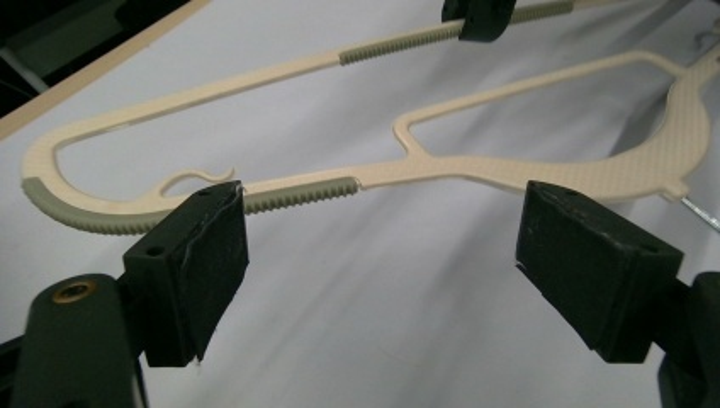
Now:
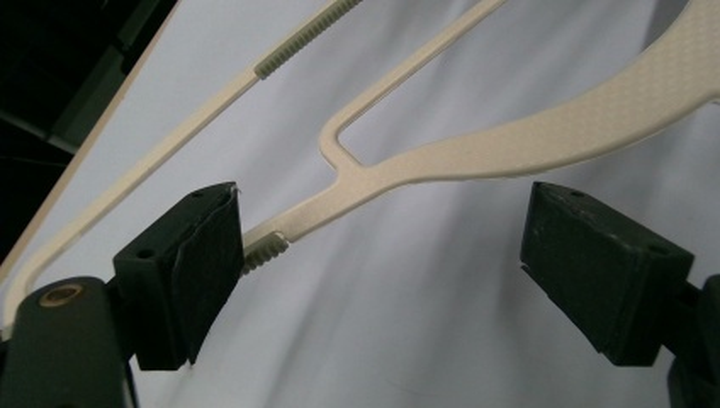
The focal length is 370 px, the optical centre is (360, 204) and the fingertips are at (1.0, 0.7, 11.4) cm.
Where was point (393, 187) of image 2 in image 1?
[452, 176]
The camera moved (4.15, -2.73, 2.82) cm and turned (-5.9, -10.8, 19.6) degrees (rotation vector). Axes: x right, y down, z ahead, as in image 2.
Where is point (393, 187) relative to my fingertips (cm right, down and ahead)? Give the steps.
Same point in image 1: (452, 176)
Lens distortion: small
With the camera's turn undone = (452, 176) rotated by (5.9, 10.8, -19.6) degrees = (508, 90)
Parallax in x = 508 - 393 = 115 px
Pixels from centre = 508 - 360 = 148 px
Depth = (focal length * move right - pixels from centre * move ahead) / parallax = (370 * 4.15 - 148 * 2.82) / 115 = (1535.5 - 417.36) / 115 = 1118.14 / 115 = 9.7 cm
Right of the camera = (x - centre x) * depth / focal length = (393 - 360) * 9.7 / 370 = 0.9 cm
Down from the camera = (y - centre y) * depth / focal length = (187 - 204) * 9.7 / 370 = -0.4 cm
From the fingertips = (right, down, depth) - fingertips = (0.9, -0.4, 9.7) - (1.0, 0.7, 11.4) = (-0.1, -1.1, -1.7) cm
Between the fingers? maybe
